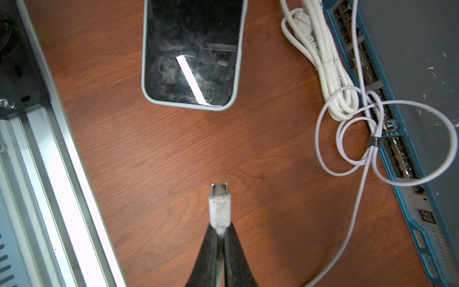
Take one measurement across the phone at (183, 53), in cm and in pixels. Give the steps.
True span ≈ 7.2 cm
Endpoints: (142, 52), (241, 56)
Span in pixels = √((241 - 142)² + (56 - 52)²) = 99 px
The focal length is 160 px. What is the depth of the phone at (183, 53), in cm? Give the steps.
Distance = focal length · true span / span in pixels = 160 · 7.2 / 99 = 11.6 cm
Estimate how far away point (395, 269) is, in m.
0.23
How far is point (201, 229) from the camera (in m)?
0.21
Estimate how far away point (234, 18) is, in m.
0.11
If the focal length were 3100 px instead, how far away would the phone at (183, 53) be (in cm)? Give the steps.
Distance = focal length · true span / span in pixels = 3100 · 7.2 / 99 = 225.5 cm
